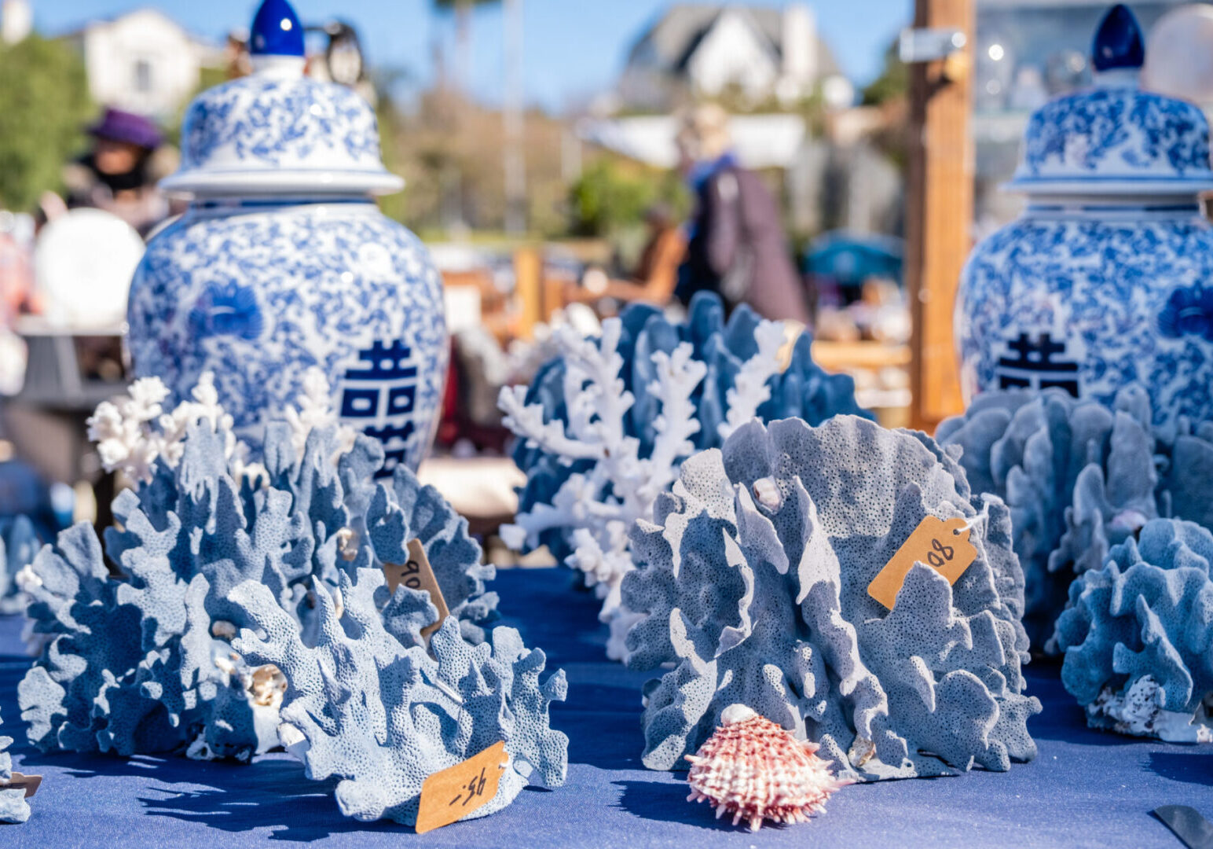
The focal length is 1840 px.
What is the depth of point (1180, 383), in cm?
120.2
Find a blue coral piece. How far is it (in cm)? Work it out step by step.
Location: (189, 578)
Edges: (18, 691), (433, 490)
Size in pixels = sqrt((433 - 18)**2 + (691 - 490)**2) = 461 px
Real size ~ 24.8 cm
Distance from the camera = focal length * real size / size in pixels = 1840 * 24.8 / 461 = 99.0 cm
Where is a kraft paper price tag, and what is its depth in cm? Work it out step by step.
Location: (927, 552)
Edges: (867, 593), (969, 530)
Size in pixels = sqrt((969 - 867)**2 + (593 - 530)**2) = 120 px
Real size ~ 6.1 cm
Distance from the camera = focal length * real size / size in pixels = 1840 * 6.1 / 120 = 93.5 cm
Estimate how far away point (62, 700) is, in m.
0.986
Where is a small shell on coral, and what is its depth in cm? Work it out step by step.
Location: (760, 771)
Edges: (688, 755), (832, 792)
Size in pixels = sqrt((832 - 688)**2 + (792 - 755)**2) = 149 px
Real size ~ 7.2 cm
Distance from the camera = focal length * real size / size in pixels = 1840 * 7.2 / 149 = 88.9 cm
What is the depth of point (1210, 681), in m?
0.982
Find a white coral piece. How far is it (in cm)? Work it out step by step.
Location: (165, 431)
Edges: (90, 434), (352, 429)
Size in pixels = sqrt((352 - 90)**2 + (434 - 429)**2) = 262 px
Real size ~ 15.4 cm
Distance from the camera = focal length * real size / size in pixels = 1840 * 15.4 / 262 = 108.2 cm
